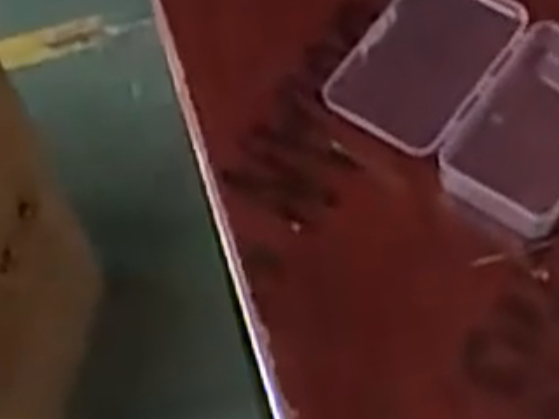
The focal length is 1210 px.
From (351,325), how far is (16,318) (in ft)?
2.303

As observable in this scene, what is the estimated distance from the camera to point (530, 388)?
17.70 inches

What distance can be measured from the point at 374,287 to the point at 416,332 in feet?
0.084

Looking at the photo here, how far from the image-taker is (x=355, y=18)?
533 mm

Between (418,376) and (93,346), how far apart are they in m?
0.956

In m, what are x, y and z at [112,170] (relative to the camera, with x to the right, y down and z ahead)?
(-0.208, -0.048, 1.538)

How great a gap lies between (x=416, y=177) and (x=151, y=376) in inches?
35.44

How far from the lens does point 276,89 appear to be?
52.9cm

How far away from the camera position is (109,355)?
1370mm

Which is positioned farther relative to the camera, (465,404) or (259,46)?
(259,46)

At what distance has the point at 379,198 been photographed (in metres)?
0.496

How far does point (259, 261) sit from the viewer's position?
1.609 feet

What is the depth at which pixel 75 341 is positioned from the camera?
1303 mm

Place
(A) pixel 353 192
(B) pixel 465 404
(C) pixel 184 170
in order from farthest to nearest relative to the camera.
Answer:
(C) pixel 184 170, (A) pixel 353 192, (B) pixel 465 404

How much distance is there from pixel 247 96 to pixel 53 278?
0.730 metres

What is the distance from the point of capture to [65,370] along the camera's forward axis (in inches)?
49.98

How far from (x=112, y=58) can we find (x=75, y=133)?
10.9 centimetres

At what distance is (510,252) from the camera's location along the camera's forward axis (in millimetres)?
479

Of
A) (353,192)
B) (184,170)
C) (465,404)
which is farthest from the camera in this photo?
(184,170)

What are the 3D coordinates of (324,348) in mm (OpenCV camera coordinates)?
(18, 55, 473)

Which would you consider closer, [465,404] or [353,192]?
[465,404]

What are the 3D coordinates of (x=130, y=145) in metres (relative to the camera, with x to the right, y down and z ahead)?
(-0.187, -0.079, 1.547)

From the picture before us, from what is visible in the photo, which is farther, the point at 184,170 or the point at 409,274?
the point at 184,170
